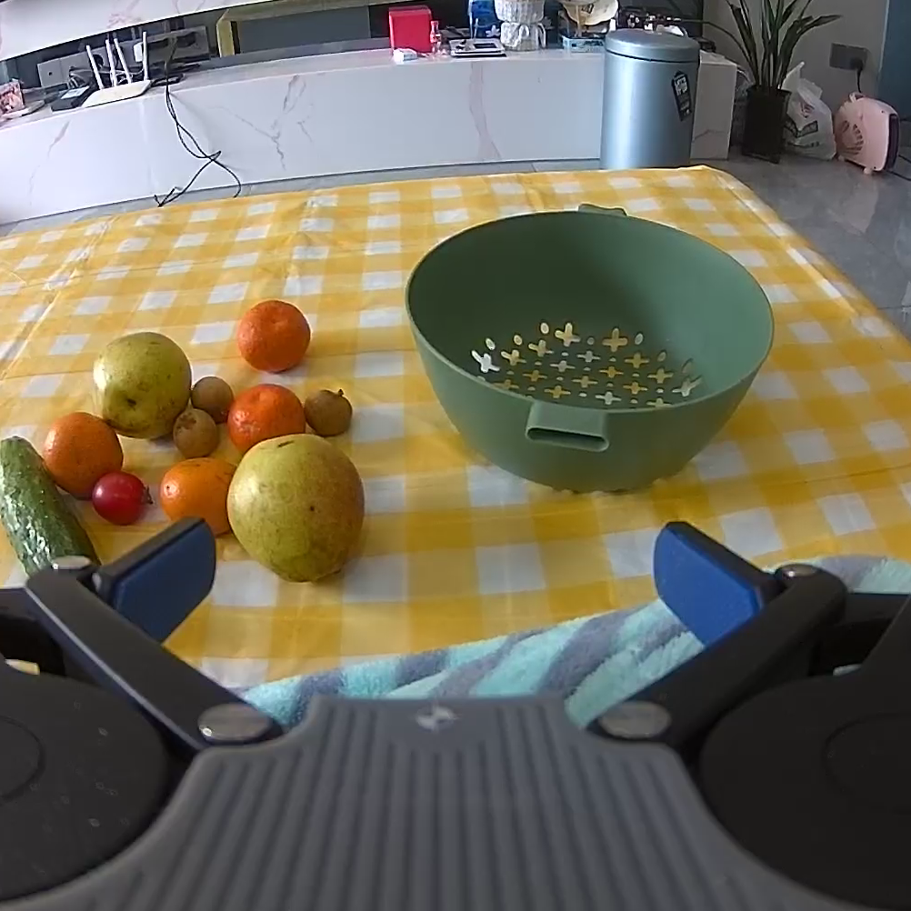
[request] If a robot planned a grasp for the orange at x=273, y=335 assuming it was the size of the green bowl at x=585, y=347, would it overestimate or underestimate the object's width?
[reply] Overestimate.
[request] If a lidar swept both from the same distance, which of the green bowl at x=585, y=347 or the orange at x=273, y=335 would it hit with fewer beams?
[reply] The orange.
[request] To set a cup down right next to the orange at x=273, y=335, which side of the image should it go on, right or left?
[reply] Left.
